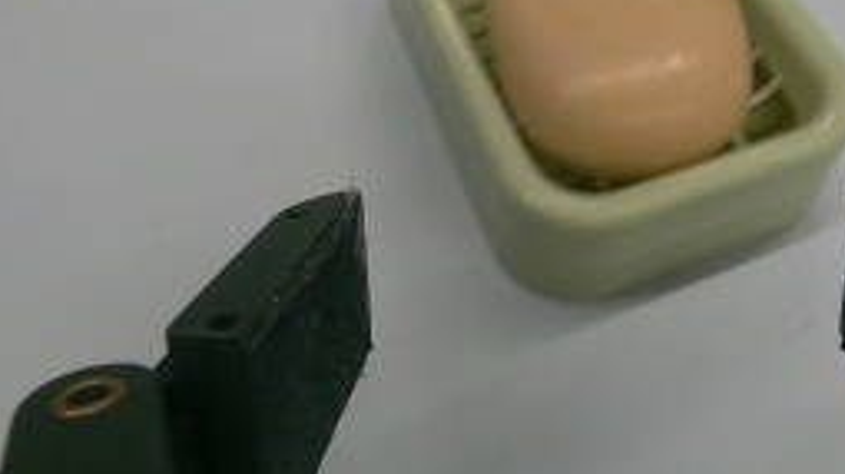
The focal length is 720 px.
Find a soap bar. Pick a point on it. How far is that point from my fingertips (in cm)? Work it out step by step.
Where the fingertips would meet: pixel (595, 237), depth ≈ 11.2 cm
Soap bar: pixel (621, 41), depth ≈ 14.9 cm
Forward = object depth - fingertip depth = 14.9 - 11.2 = 3.7 cm
Right of the fingertips ≈ 0.9 cm
Down from the fingertips ≈ -3.8 cm
Straight-line distance = √(forward² + right² + down²) = √(3.7² + 0.9² + (-3.8)²) = 5.4 cm
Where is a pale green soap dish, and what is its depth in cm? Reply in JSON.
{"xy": [591, 237], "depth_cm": 14.2}
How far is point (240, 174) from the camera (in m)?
0.178
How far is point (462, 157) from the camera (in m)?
0.172
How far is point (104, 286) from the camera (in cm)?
16.2
